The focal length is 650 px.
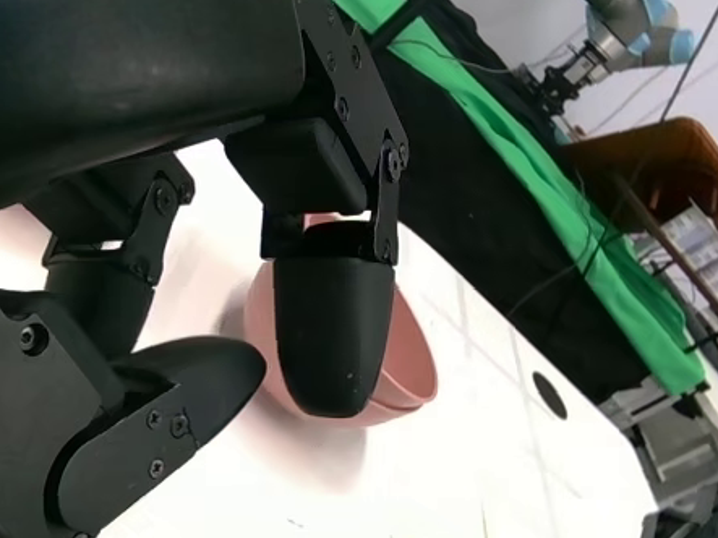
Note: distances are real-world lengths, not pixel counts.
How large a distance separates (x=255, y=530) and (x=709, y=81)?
233.0 cm

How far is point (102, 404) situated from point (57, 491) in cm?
1.3

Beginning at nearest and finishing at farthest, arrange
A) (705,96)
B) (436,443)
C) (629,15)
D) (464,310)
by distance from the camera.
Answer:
(436,443) < (464,310) < (629,15) < (705,96)

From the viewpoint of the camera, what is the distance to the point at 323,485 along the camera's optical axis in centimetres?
32.9

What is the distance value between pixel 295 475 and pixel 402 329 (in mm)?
114

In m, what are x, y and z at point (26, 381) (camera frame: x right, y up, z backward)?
(-0.042, -0.014, -0.079)

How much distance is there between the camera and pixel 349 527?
0.325m

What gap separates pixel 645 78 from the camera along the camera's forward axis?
1.905 meters

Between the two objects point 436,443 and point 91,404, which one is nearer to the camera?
point 91,404

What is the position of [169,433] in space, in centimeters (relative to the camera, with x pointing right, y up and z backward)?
(-3.1, -2.7, -10.2)

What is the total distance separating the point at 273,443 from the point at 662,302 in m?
0.990

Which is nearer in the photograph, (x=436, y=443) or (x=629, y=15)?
(x=436, y=443)

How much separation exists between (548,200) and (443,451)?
0.592m

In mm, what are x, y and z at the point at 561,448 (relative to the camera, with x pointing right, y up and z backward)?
(194, -173, -633)

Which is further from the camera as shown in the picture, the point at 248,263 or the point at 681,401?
the point at 681,401

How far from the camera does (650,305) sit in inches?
42.49

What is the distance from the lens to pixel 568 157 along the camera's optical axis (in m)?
1.279

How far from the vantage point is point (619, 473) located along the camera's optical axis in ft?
2.357

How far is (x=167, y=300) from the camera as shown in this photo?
0.323m

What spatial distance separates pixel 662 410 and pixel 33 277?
110.6 cm

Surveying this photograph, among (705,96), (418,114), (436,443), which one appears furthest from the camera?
(705,96)

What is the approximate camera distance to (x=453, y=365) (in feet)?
1.820

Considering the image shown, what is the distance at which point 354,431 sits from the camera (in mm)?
379
